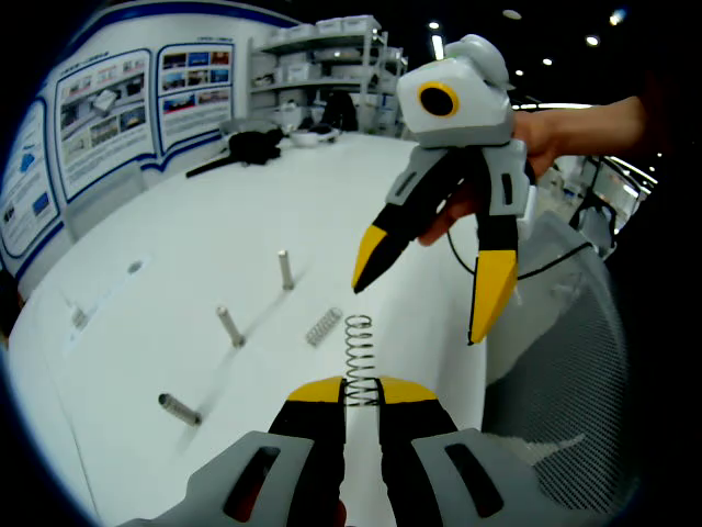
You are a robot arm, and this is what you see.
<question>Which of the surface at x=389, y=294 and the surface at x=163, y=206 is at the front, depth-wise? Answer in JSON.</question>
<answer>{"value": "surface at x=389, y=294"}</answer>
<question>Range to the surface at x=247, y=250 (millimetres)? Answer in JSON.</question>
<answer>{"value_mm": 359}</answer>
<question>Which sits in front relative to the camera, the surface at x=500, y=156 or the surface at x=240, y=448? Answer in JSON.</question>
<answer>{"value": "surface at x=240, y=448"}</answer>
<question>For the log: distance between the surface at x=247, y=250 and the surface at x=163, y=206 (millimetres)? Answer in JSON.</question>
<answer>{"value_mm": 440}</answer>
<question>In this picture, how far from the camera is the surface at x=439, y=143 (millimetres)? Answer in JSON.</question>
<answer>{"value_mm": 144}</answer>
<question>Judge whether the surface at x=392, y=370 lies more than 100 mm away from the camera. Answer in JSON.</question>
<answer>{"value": true}</answer>
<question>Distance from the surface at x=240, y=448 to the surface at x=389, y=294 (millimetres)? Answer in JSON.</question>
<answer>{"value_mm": 272}</answer>
